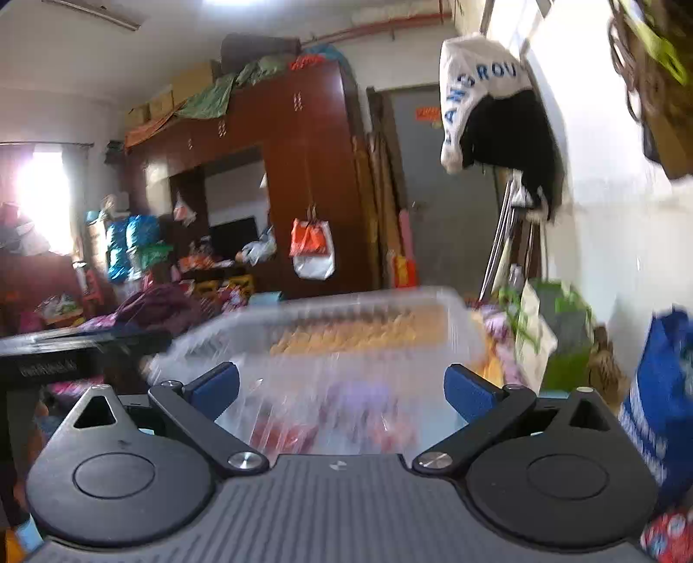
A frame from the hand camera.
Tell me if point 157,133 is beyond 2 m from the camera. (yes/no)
yes
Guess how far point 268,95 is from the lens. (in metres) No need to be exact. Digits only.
2.4
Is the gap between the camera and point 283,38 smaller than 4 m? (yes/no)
yes
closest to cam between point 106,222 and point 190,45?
point 190,45
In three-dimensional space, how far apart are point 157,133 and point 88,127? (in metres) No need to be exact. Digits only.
1.2
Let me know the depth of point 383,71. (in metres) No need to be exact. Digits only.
2.6
